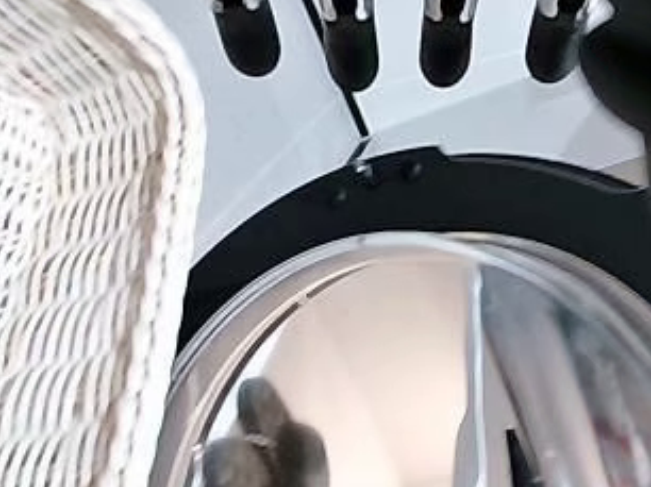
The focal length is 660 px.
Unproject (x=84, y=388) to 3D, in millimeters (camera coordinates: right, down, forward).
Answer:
(-85, 51, 240)

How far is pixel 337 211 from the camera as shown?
405 millimetres

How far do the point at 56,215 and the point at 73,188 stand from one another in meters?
0.014

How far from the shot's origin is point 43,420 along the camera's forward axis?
0.238m

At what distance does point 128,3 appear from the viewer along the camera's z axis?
265mm

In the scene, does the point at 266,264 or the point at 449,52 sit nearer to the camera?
the point at 449,52

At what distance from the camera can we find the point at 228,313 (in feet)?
1.107

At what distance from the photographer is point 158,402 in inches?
9.37

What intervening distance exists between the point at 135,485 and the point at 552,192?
24.8 centimetres

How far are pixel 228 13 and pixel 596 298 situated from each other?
233mm

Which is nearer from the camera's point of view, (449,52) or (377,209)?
(449,52)

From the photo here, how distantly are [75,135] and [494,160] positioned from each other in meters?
0.221

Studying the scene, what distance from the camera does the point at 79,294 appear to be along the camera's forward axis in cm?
26.2

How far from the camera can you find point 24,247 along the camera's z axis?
0.276 m

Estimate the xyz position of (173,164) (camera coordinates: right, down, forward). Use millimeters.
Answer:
(-62, -32, 277)

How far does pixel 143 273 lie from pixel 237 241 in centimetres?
15.8

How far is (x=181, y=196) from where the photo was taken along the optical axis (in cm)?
27.1

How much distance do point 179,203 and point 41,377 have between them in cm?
8.2

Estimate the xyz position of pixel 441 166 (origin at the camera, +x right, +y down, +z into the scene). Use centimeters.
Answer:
(6.9, -4.6, 39.3)

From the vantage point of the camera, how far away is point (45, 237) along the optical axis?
0.918 ft
